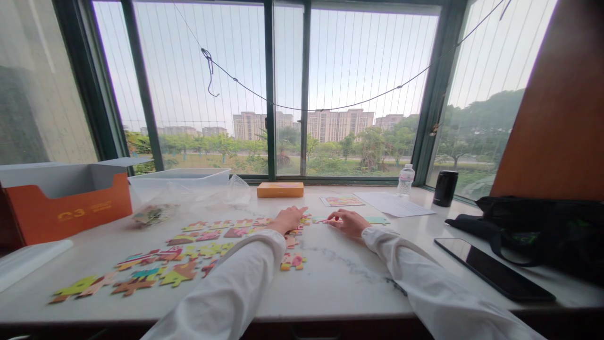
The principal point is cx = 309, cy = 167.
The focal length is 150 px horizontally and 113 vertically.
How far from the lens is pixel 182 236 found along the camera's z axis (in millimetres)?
412

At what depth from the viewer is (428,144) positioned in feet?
3.124

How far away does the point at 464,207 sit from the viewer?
76.7 centimetres

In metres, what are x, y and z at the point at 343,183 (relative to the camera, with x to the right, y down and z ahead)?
(0.225, 0.141, 0.988)

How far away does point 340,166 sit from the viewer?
5439 millimetres

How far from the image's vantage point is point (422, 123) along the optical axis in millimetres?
925

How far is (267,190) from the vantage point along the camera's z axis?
71.8 cm

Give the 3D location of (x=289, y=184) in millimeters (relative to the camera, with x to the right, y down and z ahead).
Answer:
(-110, 122, 802)

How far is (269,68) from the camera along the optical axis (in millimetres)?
769

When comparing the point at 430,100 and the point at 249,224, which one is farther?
the point at 430,100

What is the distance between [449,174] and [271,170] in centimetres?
89.1

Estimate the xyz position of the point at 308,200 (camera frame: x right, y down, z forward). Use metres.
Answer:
(-0.005, 0.206, 0.706)

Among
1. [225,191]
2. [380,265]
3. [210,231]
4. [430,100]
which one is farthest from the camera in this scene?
[430,100]

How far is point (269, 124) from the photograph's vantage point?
0.844 m

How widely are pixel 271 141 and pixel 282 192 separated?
40.4 centimetres

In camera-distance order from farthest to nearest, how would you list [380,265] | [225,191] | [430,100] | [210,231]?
[430,100] > [225,191] > [210,231] > [380,265]

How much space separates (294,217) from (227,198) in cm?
35.8

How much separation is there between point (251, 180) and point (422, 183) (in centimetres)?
113.2

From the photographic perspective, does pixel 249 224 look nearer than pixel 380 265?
No

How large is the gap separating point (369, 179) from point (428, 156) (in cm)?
42.5

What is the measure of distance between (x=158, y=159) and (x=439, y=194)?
158.5 cm

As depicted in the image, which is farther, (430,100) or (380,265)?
(430,100)

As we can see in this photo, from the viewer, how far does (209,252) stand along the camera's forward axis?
0.349m
